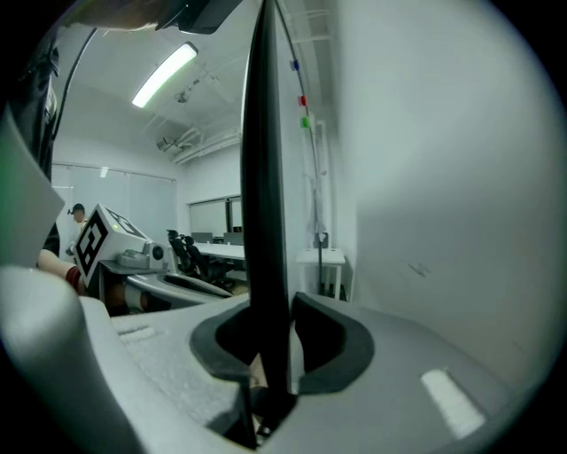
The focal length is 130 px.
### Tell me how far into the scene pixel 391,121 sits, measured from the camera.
Approximately 43 cm

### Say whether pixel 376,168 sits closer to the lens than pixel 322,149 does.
Yes

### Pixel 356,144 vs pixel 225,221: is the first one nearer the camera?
Yes

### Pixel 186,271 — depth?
Approximately 225 cm

